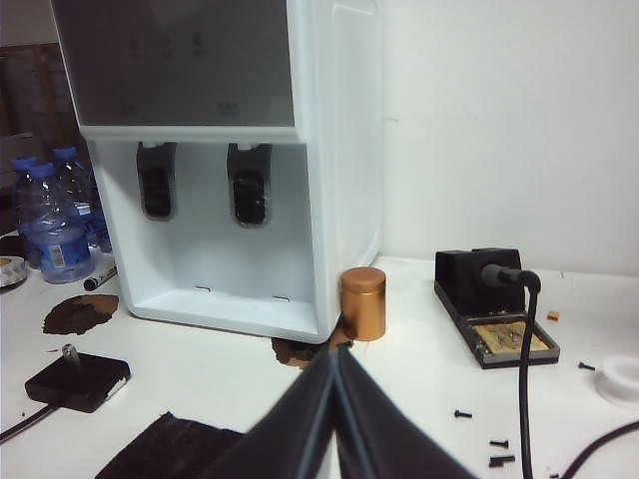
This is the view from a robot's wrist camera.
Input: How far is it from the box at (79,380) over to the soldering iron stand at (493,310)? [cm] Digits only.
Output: 40.1
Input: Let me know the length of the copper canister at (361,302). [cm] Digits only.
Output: 7.6
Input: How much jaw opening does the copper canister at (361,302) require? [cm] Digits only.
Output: 4.7
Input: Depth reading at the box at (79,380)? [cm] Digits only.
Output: 39.6
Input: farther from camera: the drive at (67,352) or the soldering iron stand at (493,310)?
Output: soldering iron stand
